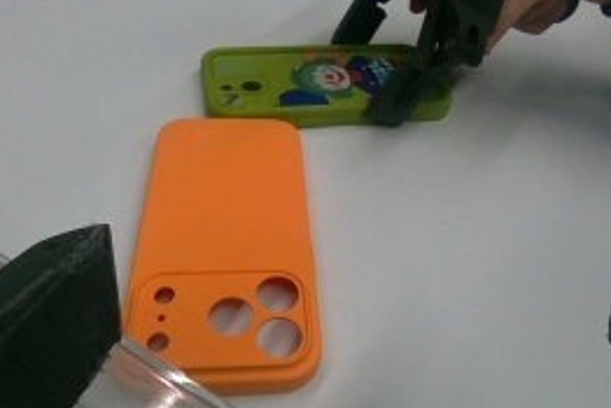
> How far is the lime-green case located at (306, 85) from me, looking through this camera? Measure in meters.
About 0.313 meters.
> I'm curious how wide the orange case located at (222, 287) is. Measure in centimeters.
About 7.3 centimeters.
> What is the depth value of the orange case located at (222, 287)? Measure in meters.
About 0.202 meters.
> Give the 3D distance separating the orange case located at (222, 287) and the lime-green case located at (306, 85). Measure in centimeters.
About 15.8 centimeters.
